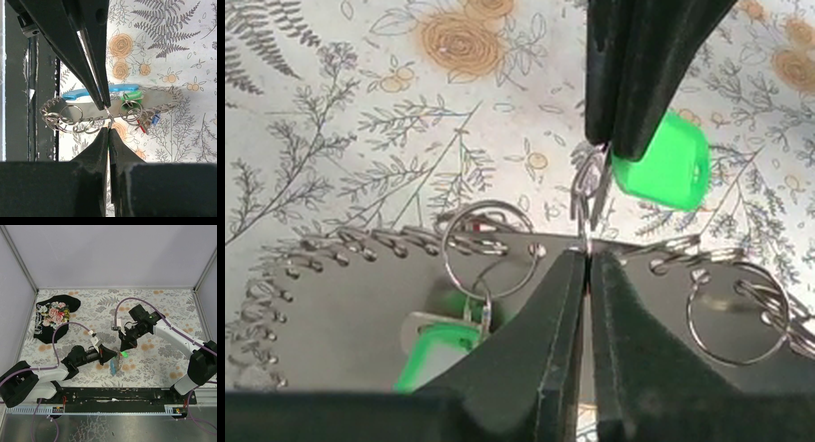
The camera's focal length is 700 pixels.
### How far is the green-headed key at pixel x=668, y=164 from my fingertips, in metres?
0.032

